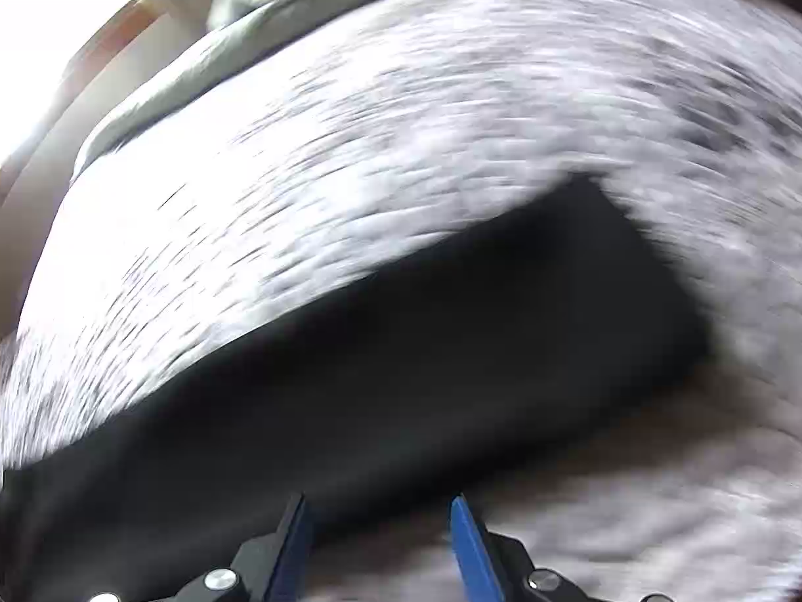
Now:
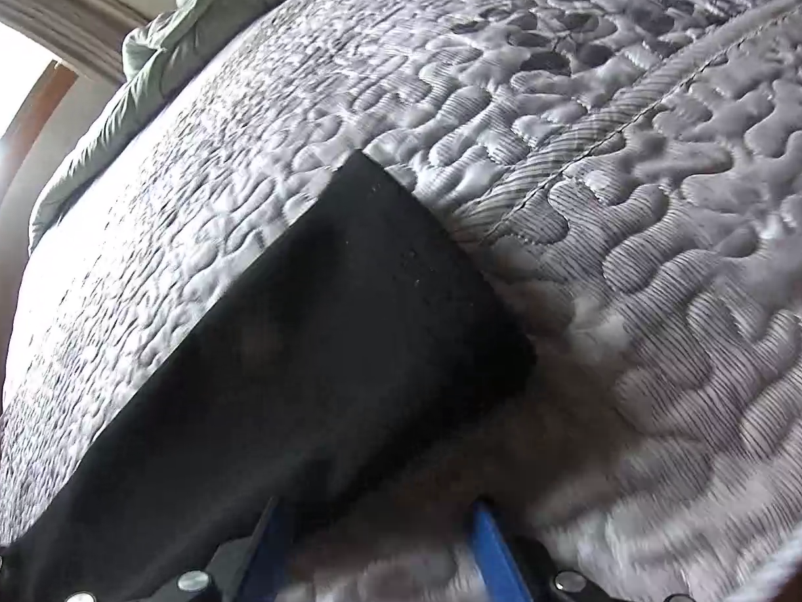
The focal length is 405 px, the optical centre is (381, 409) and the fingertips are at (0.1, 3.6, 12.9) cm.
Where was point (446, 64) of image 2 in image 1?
[623, 112]
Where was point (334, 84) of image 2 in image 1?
[505, 91]
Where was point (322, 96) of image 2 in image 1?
[494, 98]
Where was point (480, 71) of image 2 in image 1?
[654, 129]
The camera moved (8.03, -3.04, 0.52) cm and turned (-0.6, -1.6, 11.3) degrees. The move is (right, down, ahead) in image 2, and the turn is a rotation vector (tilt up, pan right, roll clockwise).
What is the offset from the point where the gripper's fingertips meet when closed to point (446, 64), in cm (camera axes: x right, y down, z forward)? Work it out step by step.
In image 1: (623, 112)
Lens distortion: too large to triangulate
Depth by eye ≈ 14.5 cm
Right of the camera ≈ 3.2 cm
Down from the camera ≈ -17.2 cm
From the fingertips = (right, down, depth) - fingertips = (3.2, -17.2, 14.5) - (0.1, 3.6, 12.9) = (3.1, -20.8, 1.6) cm
Would closing now pinch that exact spot? no
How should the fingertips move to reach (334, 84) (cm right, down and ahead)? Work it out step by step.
In image 1: (505, 91)
Lens distortion: too large to triangulate
Depth by eye ≈ 18.6 cm
Right of the camera ≈ -2.9 cm
Down from the camera ≈ -19.8 cm
From the fingertips = (right, down, depth) - fingertips = (-2.9, -19.8, 18.6) - (0.1, 3.6, 12.9) = (-3.0, -23.4, 5.7) cm
Would closing now pinch that exact spot? no
